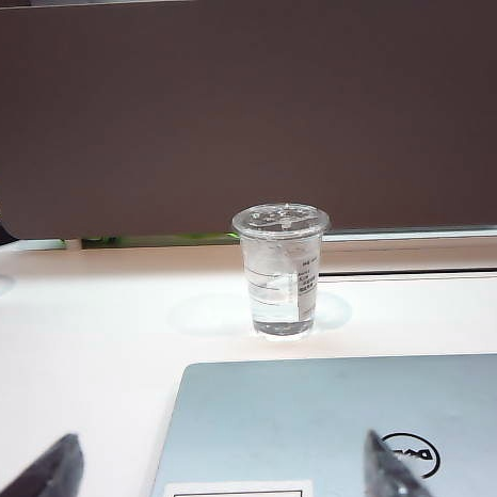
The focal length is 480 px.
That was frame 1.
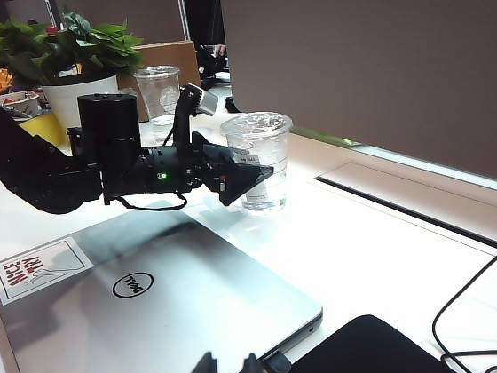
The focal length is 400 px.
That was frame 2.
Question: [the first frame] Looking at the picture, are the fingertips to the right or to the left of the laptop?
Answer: Left.

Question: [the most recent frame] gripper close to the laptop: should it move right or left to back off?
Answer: Right.

